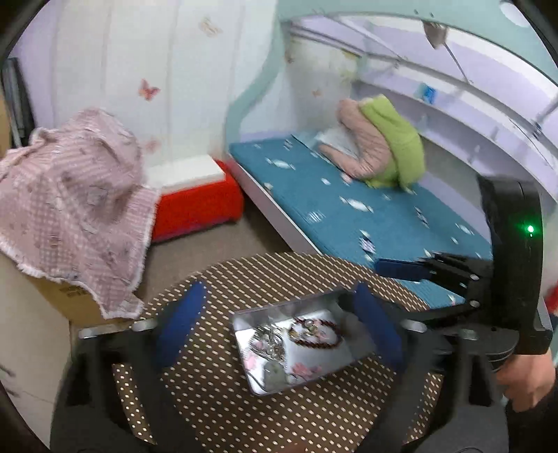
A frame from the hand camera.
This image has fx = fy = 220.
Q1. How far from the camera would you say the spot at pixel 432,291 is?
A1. The spot at pixel 432,291 sits about 65.4 cm away.

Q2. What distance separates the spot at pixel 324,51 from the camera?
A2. Its depth is about 120.4 cm.

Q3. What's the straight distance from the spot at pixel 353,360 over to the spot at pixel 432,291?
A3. It's about 66.0 cm.

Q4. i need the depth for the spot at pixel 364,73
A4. 142.7 cm from the camera.

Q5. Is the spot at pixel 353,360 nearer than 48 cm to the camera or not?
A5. Yes.

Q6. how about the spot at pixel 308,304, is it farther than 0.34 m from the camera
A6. No.

